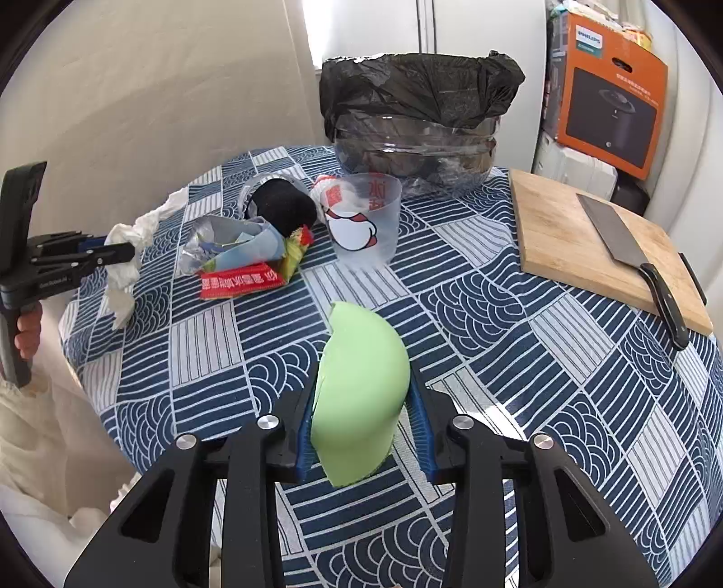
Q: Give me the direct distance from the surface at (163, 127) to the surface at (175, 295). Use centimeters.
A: 38.8
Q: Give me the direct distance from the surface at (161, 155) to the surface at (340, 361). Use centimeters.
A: 56.0
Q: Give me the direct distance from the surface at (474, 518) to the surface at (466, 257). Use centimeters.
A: 24.5
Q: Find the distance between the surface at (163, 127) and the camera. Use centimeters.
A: 35.9
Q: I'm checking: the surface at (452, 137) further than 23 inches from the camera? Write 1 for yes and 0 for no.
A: 0
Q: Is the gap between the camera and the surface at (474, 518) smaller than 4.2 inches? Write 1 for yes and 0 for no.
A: 1
